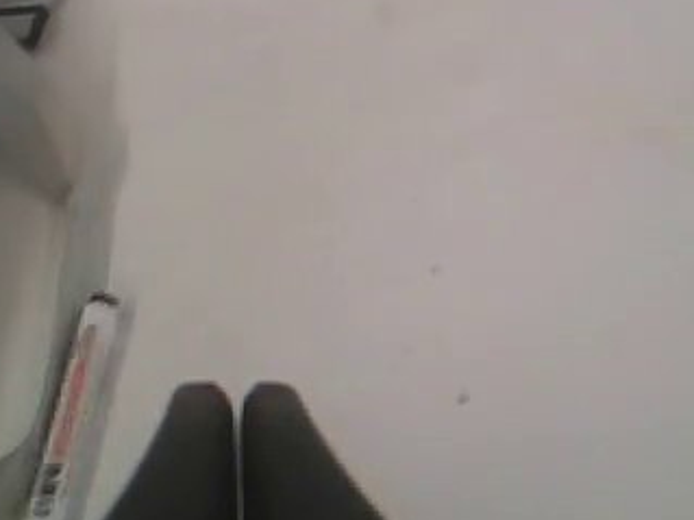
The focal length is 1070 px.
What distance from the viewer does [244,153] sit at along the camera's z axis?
1.554 ft

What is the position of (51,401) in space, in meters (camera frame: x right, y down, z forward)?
(-0.114, 0.055, 0.408)

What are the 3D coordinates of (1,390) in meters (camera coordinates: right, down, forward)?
(-0.137, 0.052, 0.416)

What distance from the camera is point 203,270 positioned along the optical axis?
17.14 inches

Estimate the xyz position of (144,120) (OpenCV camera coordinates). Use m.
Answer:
(-0.095, -0.066, 0.499)

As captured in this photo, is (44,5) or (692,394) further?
(44,5)

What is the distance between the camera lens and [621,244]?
1.349 ft

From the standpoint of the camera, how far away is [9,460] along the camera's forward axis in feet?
1.30

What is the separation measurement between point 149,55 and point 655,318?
0.906 feet

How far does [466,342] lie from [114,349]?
136 millimetres

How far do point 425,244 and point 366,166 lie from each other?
5.1cm

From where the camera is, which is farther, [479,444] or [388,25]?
[388,25]

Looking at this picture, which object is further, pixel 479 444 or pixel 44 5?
pixel 44 5

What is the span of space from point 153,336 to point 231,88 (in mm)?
141

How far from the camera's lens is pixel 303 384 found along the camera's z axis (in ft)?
1.29

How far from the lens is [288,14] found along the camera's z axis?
529 millimetres

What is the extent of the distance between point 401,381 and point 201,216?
0.12m

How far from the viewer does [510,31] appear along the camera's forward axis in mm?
492

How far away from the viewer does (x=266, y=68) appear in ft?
1.66

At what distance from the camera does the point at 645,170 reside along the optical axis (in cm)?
43.0

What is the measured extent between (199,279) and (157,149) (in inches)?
3.28
